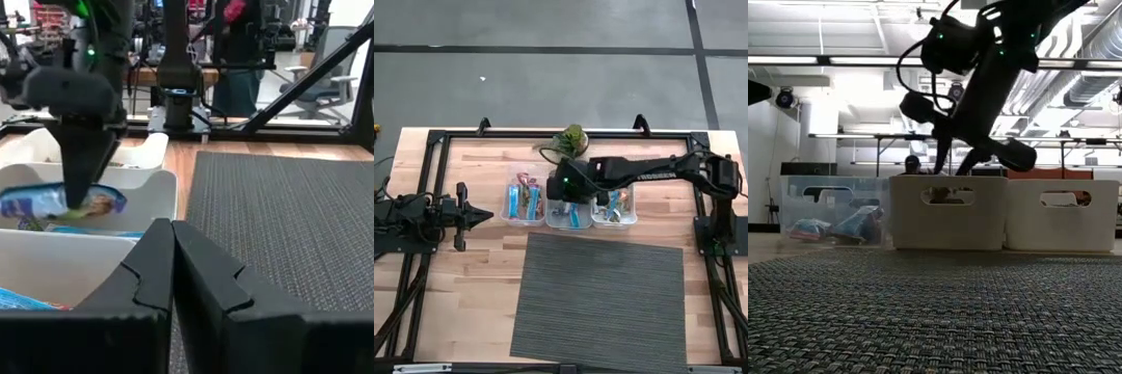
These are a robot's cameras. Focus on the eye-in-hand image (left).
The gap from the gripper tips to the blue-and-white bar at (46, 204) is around 23.3 cm.
